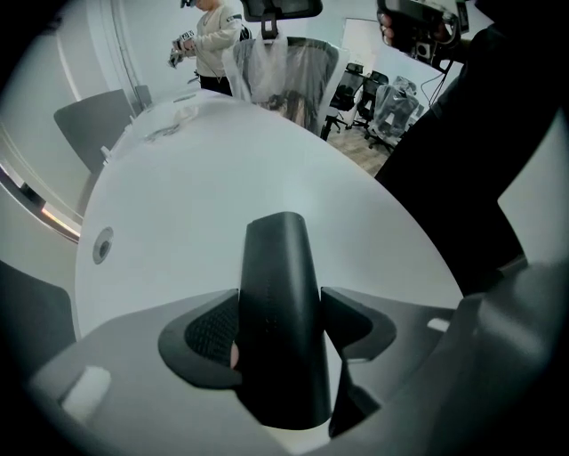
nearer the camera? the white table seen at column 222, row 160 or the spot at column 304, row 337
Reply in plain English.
Closer: the spot at column 304, row 337
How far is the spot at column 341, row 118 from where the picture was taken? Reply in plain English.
Approximately 2507 mm.
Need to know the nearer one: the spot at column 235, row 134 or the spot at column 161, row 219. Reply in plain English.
The spot at column 161, row 219.
